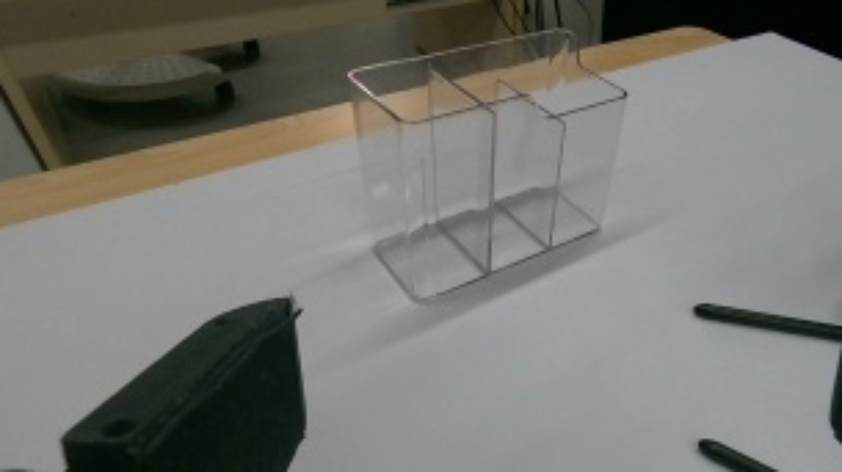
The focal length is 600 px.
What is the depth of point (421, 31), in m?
2.129
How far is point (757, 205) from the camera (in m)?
0.390
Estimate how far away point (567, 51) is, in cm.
32.7
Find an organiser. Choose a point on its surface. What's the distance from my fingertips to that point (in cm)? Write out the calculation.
Where the fingertips would meet: pixel (557, 328), depth ≈ 11.4 cm
Organiser: pixel (495, 166), depth ≈ 27.8 cm
Ahead = object depth − fingertip depth = 27.8 − 11.4 = 16.4 cm
Right of the fingertips ≈ -1.5 cm
Down from the fingertips ≈ -6.4 cm
Distance = √(ahead² + right² + down²) = √(16.4² + (-1.5)² + (-6.4)²) = 17.7 cm
